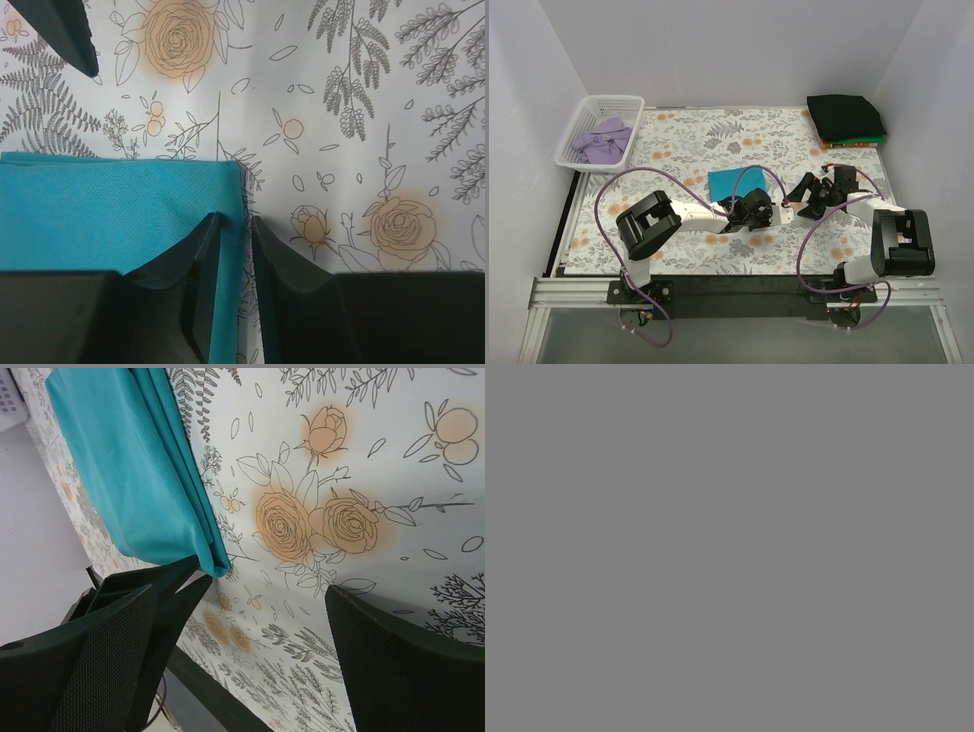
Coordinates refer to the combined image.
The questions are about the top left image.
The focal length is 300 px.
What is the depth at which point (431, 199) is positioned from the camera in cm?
12.4

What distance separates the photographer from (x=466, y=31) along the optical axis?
0.11m

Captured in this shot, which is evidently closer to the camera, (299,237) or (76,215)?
(299,237)

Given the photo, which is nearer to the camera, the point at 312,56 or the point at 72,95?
the point at 312,56

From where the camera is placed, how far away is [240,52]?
0.14 meters

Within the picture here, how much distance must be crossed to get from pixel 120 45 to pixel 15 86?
9.1 centimetres

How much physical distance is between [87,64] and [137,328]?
0.250ft

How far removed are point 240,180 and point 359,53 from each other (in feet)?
0.25

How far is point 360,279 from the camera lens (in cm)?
3.3

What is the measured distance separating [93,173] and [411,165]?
0.15 metres

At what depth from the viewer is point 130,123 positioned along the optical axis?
6.69 inches

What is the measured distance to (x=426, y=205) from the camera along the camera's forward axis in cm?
12.5

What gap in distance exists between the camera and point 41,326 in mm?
30

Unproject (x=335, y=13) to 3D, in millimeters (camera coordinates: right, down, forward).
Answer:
(42, -73, 126)

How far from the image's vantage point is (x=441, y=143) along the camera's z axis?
0.12 meters

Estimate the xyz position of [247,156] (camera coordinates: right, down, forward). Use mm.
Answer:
(6, -14, 149)

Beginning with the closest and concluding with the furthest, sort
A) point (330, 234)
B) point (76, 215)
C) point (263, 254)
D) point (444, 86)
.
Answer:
1. point (263, 254)
2. point (444, 86)
3. point (330, 234)
4. point (76, 215)
